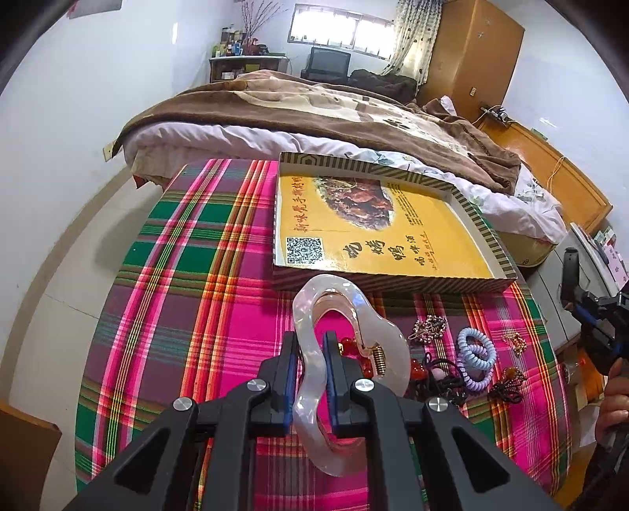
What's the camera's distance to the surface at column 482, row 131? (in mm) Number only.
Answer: 1439
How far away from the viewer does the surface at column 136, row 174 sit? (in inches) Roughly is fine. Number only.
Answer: 22
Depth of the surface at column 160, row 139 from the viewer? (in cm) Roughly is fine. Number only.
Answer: 51
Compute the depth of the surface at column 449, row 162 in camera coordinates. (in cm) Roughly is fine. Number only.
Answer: 76
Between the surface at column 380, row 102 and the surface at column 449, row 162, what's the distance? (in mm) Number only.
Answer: 1028
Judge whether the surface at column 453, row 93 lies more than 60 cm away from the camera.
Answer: Yes.
